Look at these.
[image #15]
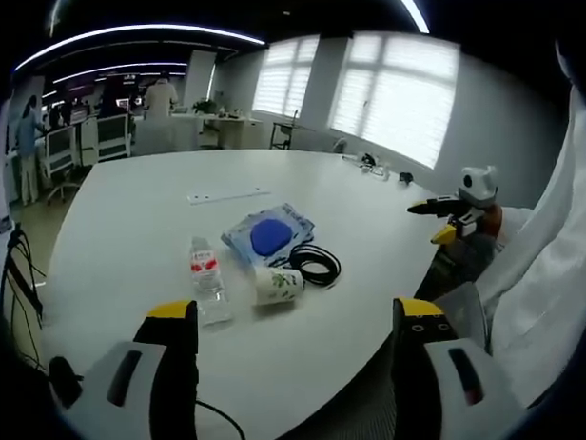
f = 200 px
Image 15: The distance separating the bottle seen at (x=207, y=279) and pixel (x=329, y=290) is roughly 235 millimetres.
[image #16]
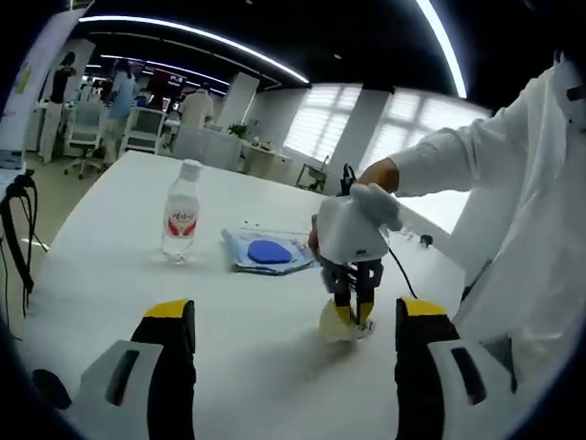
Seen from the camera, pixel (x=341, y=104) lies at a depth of 3431 millimetres.
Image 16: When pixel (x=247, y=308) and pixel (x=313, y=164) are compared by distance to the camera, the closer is pixel (x=247, y=308).
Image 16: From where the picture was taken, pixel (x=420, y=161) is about 237 millimetres away.
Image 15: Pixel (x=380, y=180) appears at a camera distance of 1317 millimetres.
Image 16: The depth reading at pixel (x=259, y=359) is 214 millimetres.
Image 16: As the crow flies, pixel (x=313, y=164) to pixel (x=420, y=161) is 3753 millimetres.
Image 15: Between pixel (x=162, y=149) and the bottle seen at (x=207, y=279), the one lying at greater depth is pixel (x=162, y=149).
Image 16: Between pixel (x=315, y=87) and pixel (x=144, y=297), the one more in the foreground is pixel (x=144, y=297).
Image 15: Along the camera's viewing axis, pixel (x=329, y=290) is 386 millimetres out.
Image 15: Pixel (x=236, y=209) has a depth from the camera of 575 millimetres.
